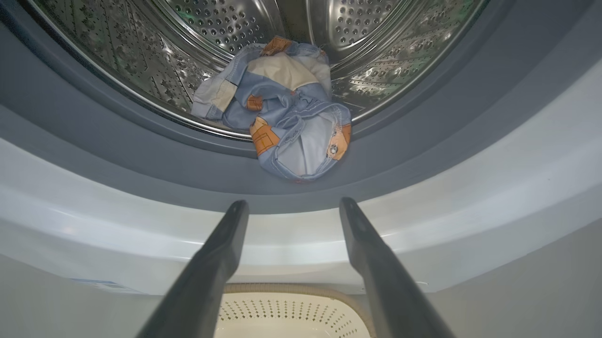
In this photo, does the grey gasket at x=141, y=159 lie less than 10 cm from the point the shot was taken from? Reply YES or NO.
NO
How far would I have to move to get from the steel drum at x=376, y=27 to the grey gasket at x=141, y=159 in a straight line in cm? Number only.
41.1
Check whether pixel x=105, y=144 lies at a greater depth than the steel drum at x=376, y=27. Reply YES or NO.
NO
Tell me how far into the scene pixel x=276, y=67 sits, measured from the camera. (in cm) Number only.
26.6
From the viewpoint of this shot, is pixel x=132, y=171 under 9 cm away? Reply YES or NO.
NO
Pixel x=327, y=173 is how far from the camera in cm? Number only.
18.1
